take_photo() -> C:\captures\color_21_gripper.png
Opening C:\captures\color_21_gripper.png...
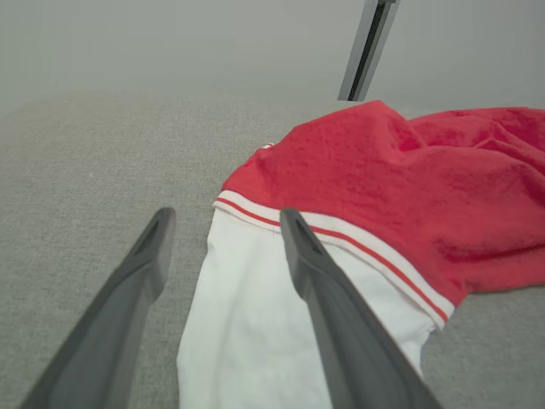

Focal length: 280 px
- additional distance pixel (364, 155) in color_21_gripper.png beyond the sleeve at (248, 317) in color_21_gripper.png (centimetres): 6.6
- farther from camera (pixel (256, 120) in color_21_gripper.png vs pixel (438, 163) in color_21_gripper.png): pixel (256, 120) in color_21_gripper.png
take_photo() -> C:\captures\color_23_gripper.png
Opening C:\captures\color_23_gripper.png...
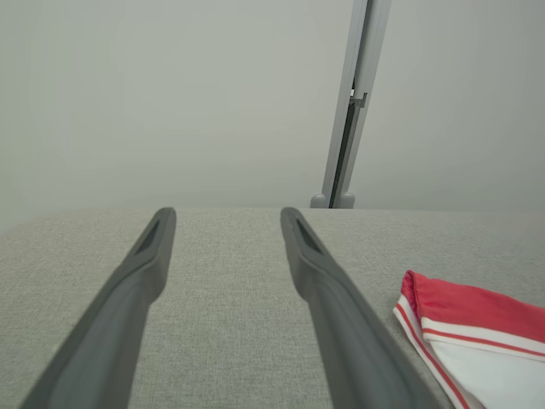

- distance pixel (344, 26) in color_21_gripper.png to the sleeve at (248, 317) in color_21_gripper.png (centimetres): 73.4
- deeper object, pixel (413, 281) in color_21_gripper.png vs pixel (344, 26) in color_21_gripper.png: pixel (344, 26) in color_21_gripper.png
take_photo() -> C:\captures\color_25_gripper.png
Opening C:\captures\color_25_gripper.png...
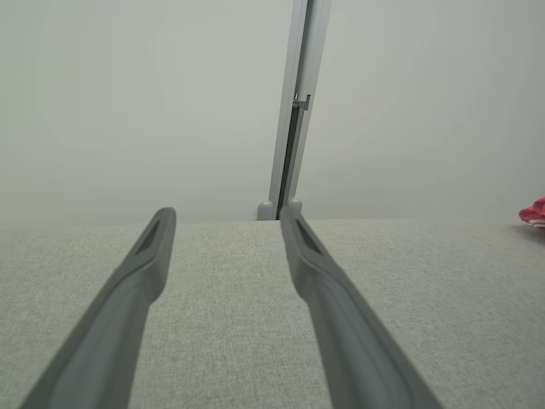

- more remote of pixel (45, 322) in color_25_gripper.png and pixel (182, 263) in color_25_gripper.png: pixel (182, 263) in color_25_gripper.png
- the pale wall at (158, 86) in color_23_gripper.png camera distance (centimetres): 62.9
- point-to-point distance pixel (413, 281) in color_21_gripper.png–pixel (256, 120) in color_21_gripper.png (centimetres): 24.4
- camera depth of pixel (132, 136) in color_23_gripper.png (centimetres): 67.3
